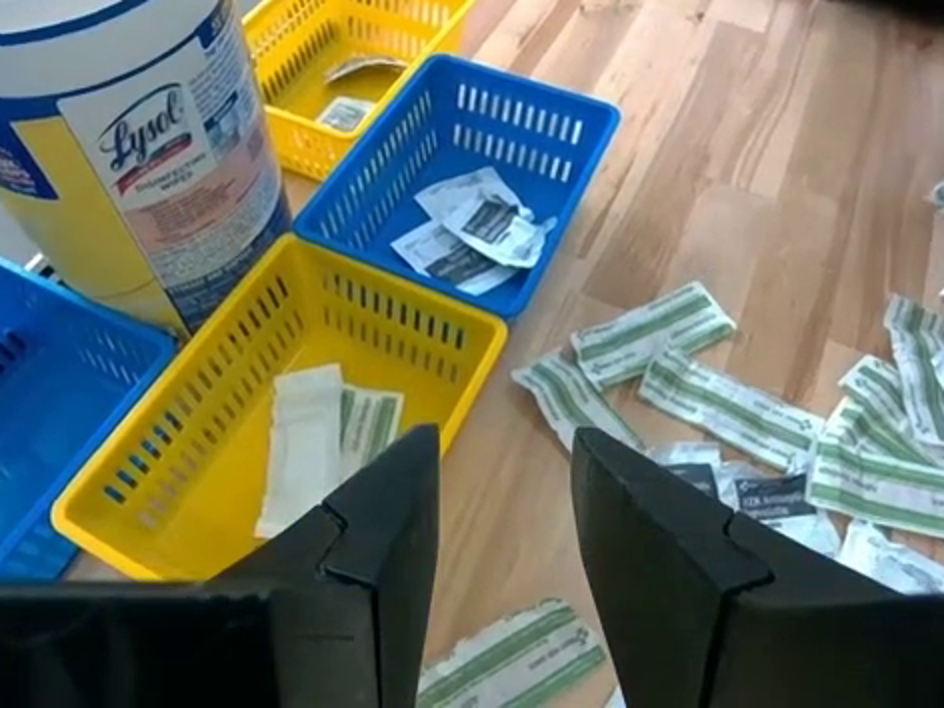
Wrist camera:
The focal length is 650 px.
Question: How far forward is the blue bin located at <481, 159>, measured from the fingertips along where the gripper points? [cm]
Answer: 31.6

Question: I'm the arm. In my wrist camera, how far is the blue bin located at <481, 159> above or below where I'm pointing? [cm] Positive means down.
Answer: -3.3

